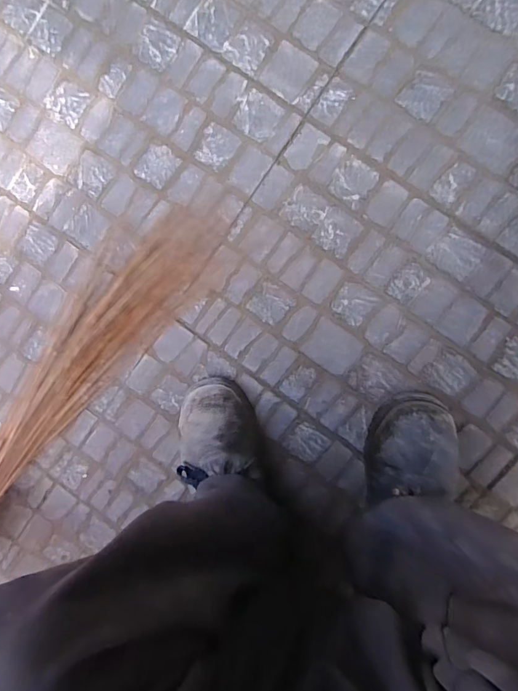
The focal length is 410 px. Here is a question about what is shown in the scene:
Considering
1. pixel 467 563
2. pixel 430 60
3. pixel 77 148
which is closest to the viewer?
pixel 467 563

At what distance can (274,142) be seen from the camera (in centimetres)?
48.4

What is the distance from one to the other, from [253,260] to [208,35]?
0.916 feet

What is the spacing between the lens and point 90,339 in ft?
1.74

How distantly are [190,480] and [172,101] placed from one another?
1.557 feet

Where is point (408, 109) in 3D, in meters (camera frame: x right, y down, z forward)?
(0.173, -0.274, 0.464)

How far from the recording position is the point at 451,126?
18.26 inches

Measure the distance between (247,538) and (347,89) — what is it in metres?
0.49

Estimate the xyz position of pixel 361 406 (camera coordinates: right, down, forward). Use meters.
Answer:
(0.129, 0.075, 0.546)

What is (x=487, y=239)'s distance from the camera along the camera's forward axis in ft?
1.60

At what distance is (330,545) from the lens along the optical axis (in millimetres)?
586

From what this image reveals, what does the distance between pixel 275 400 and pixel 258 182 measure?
0.923 ft

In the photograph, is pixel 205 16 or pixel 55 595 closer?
pixel 55 595

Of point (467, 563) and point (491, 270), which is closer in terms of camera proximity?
point (467, 563)

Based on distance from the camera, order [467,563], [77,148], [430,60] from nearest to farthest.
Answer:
1. [467,563]
2. [430,60]
3. [77,148]

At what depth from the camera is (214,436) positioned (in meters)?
0.51

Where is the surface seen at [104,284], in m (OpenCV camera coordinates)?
(-0.206, -0.083, 0.527)

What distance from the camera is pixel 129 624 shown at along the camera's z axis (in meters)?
0.21

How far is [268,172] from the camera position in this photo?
1.617ft

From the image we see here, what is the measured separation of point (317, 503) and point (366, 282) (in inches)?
11.82

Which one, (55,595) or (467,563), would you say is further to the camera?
(467,563)

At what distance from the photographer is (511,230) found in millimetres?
485

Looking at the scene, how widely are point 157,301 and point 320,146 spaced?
282mm
